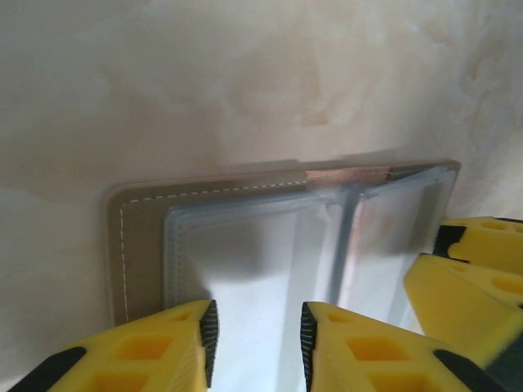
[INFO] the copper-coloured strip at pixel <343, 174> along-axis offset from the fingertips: 3.7 centimetres
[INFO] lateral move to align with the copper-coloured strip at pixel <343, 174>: Right by 3.0 centimetres
